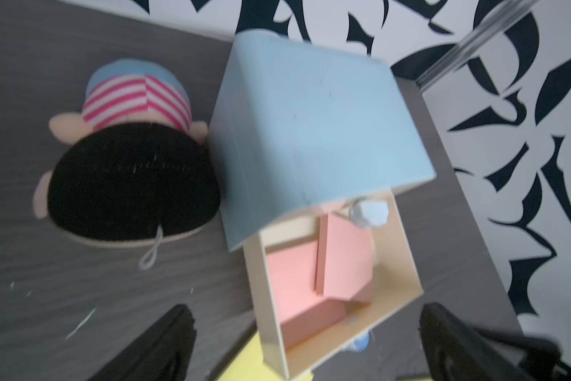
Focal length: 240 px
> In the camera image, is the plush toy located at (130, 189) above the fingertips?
Yes.
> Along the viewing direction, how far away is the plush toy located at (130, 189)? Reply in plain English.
16.8 cm.
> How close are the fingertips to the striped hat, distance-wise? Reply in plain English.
23.2 cm.
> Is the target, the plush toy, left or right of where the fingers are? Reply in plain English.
Confirmed: left.
